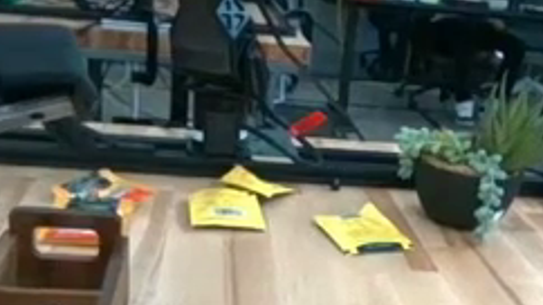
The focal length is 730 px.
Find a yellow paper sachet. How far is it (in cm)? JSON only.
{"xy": [218, 205], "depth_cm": 66.2}
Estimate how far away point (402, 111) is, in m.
4.50
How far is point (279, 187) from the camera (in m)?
0.72
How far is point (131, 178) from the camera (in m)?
0.73
